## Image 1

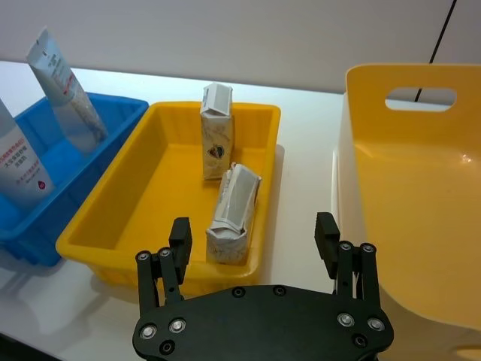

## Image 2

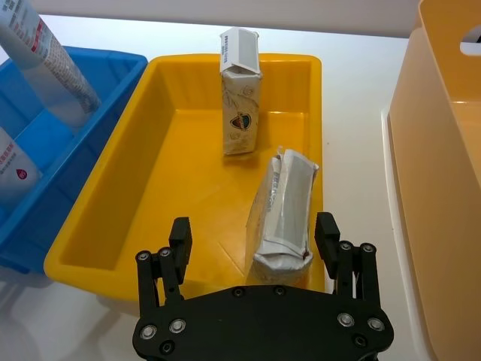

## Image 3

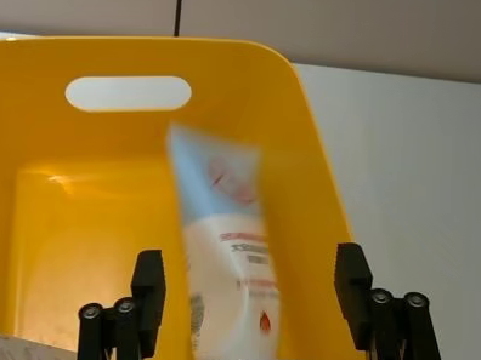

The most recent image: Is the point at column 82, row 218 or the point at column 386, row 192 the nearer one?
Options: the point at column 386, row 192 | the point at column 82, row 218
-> the point at column 82, row 218
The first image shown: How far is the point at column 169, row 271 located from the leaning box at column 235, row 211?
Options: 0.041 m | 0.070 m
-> 0.070 m
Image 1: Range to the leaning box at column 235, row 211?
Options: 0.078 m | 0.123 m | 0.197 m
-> 0.197 m
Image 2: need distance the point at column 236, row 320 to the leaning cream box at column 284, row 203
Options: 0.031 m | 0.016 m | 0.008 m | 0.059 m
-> 0.059 m
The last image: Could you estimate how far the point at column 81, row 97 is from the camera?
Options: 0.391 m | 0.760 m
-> 0.391 m
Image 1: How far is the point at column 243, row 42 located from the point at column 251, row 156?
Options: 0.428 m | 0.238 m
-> 0.238 m
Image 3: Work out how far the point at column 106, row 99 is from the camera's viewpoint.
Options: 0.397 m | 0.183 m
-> 0.397 m
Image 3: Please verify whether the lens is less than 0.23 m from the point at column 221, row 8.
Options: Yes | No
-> No
